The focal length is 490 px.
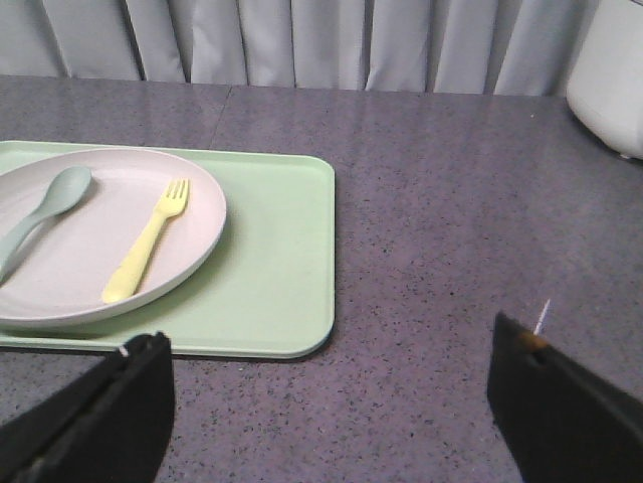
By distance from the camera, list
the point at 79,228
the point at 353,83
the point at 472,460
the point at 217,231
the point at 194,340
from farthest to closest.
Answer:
the point at 353,83, the point at 79,228, the point at 217,231, the point at 194,340, the point at 472,460

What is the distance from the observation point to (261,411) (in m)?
0.31

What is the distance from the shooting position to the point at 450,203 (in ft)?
1.62

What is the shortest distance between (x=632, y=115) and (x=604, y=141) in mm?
53

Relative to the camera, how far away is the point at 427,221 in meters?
0.47

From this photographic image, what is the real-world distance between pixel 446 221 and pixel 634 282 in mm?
159

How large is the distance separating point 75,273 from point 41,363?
8.2 cm

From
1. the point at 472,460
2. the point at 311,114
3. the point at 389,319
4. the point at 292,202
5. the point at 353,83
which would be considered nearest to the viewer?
the point at 472,460

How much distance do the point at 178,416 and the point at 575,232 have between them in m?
0.38

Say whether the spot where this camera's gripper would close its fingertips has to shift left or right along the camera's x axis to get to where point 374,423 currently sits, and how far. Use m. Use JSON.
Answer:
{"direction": "right", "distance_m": 0.031}

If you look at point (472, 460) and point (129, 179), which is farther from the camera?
point (129, 179)

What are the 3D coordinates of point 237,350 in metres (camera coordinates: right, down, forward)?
(-0.054, 0.080, 0.330)

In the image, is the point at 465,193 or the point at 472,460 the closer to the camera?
the point at 472,460

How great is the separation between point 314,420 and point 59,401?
0.24 metres

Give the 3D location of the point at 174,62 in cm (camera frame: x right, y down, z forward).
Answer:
(-20.4, -23.6, 70.6)

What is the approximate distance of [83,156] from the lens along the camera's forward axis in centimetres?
49.0

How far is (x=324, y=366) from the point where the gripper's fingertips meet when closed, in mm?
228

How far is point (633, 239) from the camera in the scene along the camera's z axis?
0.46 metres

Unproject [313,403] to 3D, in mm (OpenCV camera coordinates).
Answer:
(-3, 110, 315)

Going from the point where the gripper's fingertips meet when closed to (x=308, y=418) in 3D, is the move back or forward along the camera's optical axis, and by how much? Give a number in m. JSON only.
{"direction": "forward", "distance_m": 0.190}

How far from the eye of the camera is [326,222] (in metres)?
0.46

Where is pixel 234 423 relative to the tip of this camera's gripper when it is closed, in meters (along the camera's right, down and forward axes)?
(-0.054, 0.085, 0.186)

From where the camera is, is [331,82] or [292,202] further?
[331,82]

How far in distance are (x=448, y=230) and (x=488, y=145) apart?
18.7 centimetres

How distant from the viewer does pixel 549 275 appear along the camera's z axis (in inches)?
16.39

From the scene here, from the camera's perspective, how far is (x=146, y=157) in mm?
493

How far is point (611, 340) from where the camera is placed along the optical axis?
0.36m
